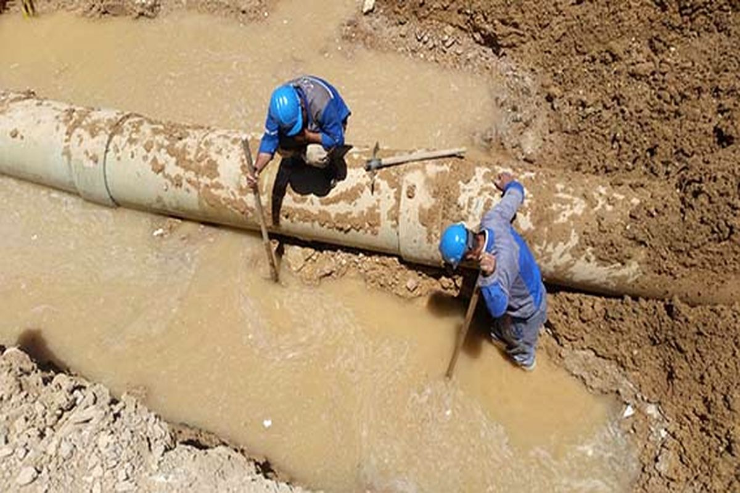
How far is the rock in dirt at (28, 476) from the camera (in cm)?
443.0
